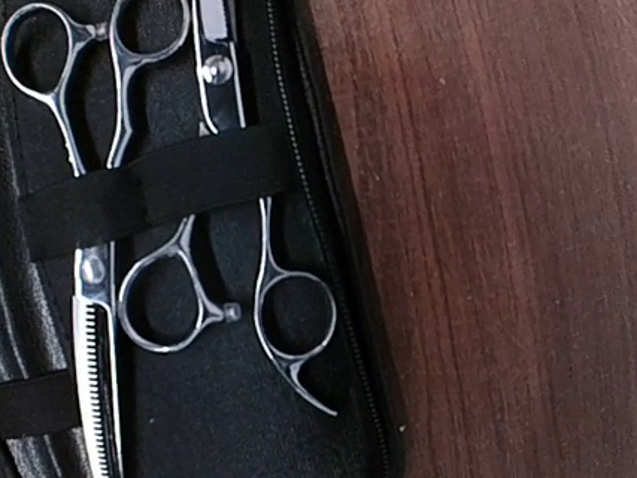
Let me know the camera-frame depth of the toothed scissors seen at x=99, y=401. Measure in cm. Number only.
12.8

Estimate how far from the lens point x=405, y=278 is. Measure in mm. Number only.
149

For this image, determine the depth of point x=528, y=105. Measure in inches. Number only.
6.0

